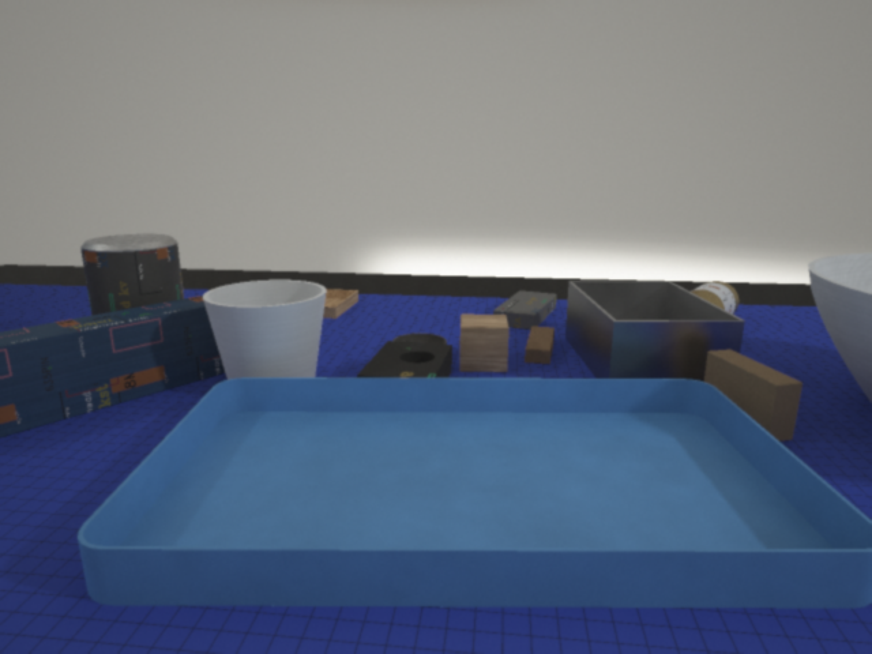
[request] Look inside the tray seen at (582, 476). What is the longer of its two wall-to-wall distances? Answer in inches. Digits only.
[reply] 13
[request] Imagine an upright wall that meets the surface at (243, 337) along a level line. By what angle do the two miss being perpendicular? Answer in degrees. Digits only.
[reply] 80
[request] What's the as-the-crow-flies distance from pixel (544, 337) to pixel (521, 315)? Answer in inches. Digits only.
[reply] 3
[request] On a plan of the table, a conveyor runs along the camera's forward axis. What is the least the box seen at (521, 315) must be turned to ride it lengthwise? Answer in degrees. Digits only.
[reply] 23
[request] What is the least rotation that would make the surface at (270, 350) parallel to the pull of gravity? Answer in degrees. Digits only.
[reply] 10
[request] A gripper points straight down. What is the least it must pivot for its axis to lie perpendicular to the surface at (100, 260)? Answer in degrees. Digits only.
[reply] 90
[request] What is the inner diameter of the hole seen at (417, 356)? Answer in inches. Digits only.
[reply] 1
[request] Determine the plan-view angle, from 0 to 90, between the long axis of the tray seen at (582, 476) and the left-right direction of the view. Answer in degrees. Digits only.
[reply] 0
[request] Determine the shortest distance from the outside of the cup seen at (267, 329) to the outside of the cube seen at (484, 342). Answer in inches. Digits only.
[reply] 5
